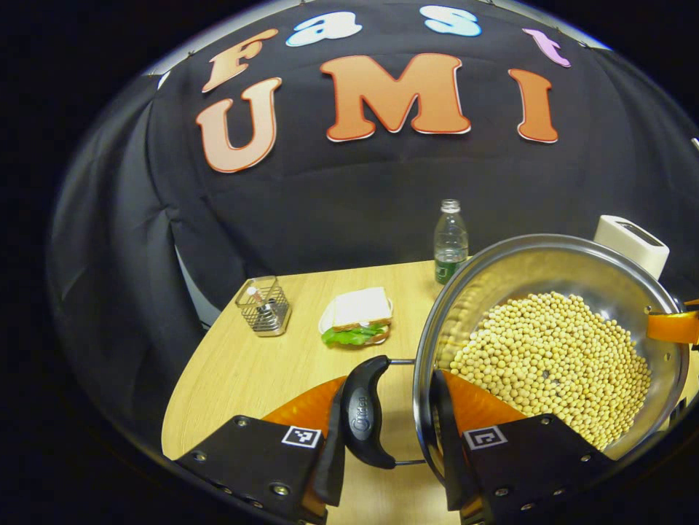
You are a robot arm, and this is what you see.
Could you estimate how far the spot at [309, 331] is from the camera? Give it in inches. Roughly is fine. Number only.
13
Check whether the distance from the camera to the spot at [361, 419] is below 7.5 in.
Yep
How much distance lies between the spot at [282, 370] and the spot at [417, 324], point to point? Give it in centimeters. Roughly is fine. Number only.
20
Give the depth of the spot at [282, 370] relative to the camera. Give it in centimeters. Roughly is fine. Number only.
27
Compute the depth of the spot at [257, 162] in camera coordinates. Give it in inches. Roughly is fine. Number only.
18
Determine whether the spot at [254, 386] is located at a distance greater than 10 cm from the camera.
Yep
